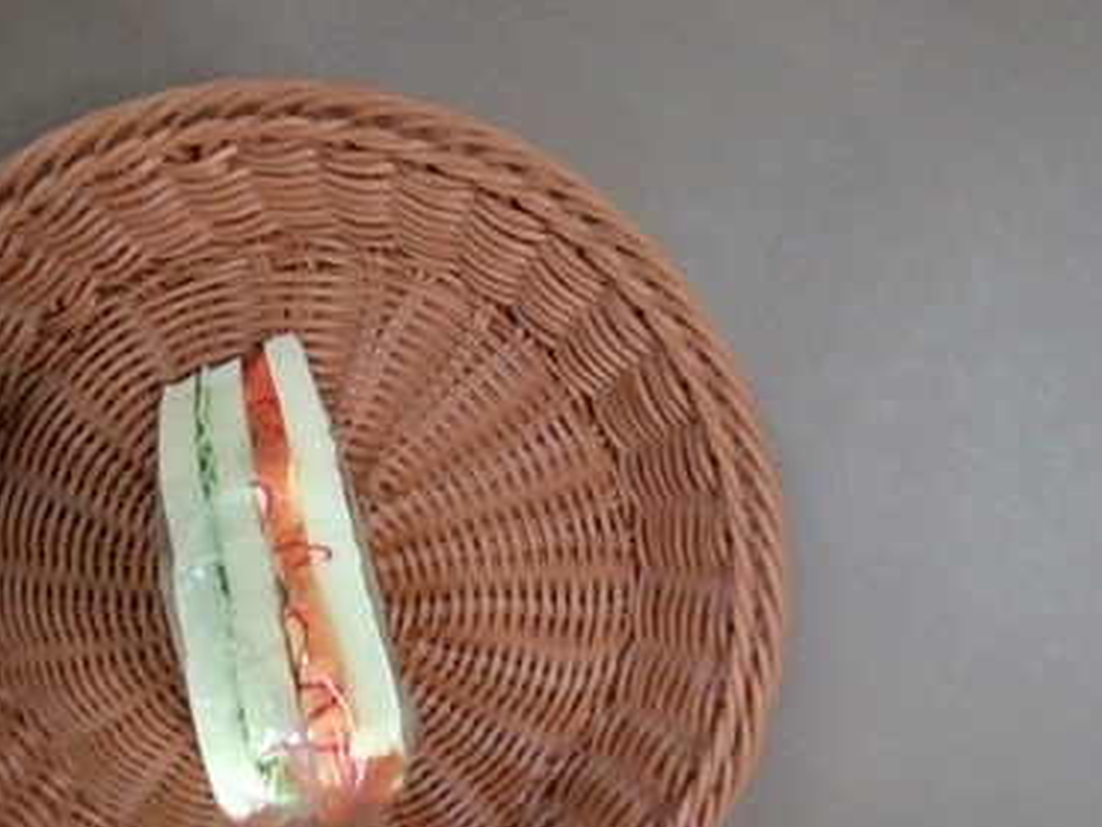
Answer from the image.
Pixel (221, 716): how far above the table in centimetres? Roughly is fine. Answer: 12 centimetres
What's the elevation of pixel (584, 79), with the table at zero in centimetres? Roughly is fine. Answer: 0 centimetres
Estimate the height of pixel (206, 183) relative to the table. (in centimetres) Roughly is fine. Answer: 3 centimetres
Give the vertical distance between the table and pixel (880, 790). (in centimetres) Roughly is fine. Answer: 0 centimetres
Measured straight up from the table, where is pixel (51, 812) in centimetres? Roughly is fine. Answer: 3 centimetres
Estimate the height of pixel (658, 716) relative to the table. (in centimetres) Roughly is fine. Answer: 3 centimetres
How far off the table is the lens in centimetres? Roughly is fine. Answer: 38 centimetres
